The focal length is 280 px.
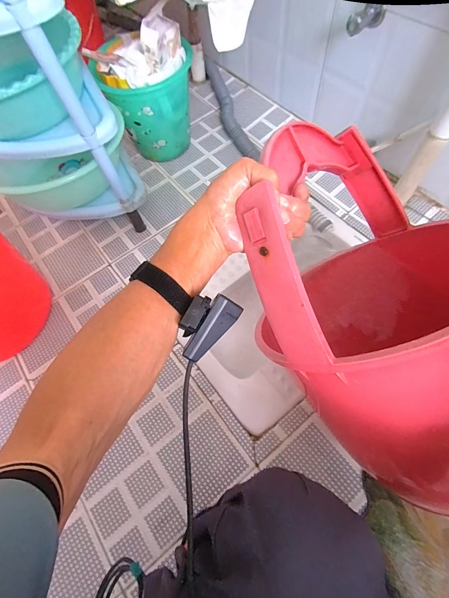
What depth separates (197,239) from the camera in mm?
291

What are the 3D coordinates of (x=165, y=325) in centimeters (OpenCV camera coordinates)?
(-5.5, 2.5, 26.3)

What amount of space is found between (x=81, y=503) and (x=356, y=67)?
111.0 centimetres

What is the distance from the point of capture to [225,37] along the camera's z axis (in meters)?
0.553

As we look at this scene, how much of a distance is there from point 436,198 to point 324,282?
467 mm

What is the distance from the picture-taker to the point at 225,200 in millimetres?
283

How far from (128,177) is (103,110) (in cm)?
19.4

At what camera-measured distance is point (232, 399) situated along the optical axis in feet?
1.971

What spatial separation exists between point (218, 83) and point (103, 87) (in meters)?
0.494

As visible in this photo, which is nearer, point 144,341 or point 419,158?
point 144,341

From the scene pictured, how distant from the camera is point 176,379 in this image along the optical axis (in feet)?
2.042

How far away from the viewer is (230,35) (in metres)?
0.559

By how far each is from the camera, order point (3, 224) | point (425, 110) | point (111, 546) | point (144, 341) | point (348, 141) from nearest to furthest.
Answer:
point (144, 341), point (348, 141), point (111, 546), point (425, 110), point (3, 224)

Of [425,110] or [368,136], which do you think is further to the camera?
[368,136]

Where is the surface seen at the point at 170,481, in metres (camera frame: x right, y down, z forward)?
(-0.104, 0.349, 0.543)

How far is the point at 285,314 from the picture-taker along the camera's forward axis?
0.284 meters

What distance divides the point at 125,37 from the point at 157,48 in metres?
0.199

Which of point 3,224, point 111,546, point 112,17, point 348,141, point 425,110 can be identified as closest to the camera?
point 348,141

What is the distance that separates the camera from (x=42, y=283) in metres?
0.678

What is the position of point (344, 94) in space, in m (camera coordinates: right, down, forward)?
(0.314, -0.534, 0.742)

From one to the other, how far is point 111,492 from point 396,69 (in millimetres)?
1046

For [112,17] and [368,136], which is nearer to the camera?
[368,136]

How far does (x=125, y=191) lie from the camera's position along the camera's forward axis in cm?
68.4
